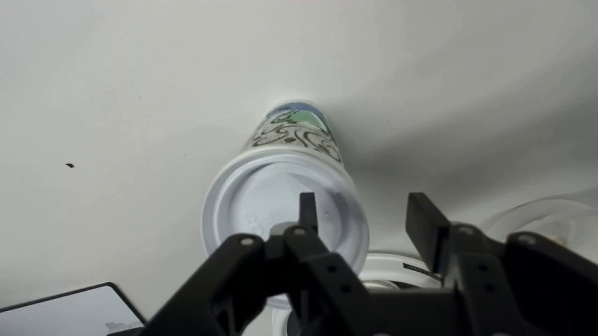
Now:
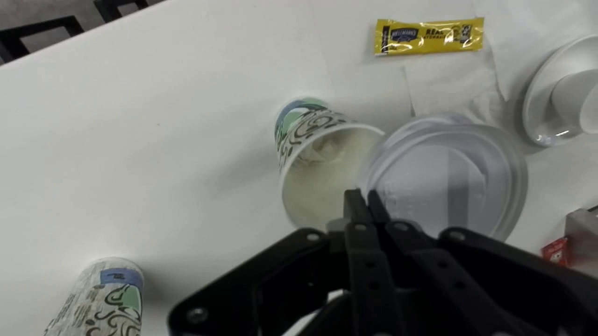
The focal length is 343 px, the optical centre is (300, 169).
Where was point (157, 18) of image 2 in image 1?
out of view
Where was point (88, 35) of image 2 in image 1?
out of view
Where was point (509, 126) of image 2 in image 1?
out of view
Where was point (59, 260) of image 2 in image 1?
[232, 95]
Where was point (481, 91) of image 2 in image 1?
out of view
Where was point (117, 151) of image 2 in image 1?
out of view
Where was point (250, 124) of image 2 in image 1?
out of view
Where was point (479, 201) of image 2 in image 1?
out of view
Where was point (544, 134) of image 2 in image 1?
out of view
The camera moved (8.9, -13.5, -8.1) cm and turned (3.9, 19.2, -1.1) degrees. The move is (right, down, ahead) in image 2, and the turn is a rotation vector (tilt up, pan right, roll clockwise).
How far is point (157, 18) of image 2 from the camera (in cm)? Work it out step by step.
Match in image 1: out of view, so can't triangulate
Depth by eye ≈ 25.7 cm
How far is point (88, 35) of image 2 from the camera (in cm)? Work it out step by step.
Match in image 1: out of view, so can't triangulate
Depth by eye ≈ 25.3 cm
